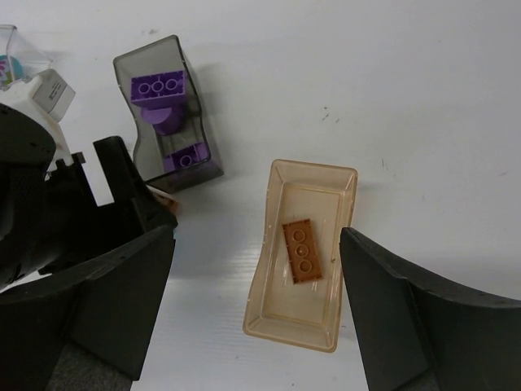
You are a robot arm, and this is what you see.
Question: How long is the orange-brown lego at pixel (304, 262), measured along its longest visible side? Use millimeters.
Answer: 61 mm or so.

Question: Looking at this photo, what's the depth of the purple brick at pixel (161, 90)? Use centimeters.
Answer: About 35.0 cm from the camera.

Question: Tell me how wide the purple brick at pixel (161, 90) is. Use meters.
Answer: Looks like 0.037 m.

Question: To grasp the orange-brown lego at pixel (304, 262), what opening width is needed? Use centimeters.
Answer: 2.9 cm, roughly.

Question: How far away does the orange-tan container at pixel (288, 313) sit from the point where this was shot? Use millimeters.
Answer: Depth: 331 mm.

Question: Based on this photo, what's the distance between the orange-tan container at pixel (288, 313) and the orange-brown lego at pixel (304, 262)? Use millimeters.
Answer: Around 55 mm, point to point.

